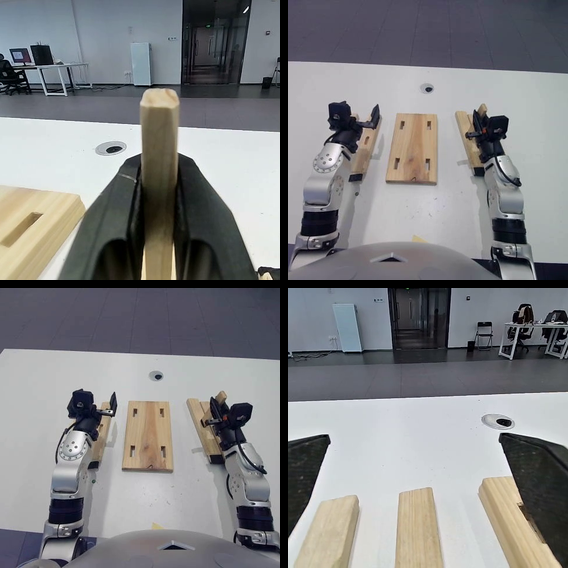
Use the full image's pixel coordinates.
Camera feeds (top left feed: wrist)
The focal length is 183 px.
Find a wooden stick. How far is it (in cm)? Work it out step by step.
Location: (158, 146)
Endpoints: (141, 183), (176, 183)
Span in pixels = 176 - 141 = 35 px
Physical span ≈ 1.3 cm
Distance from the camera = focal length * physical span / span in pixels = 183 * 1.3 / 35 = 6.8 cm
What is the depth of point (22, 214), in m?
0.159
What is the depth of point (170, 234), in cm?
7.5
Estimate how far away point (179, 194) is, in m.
0.064
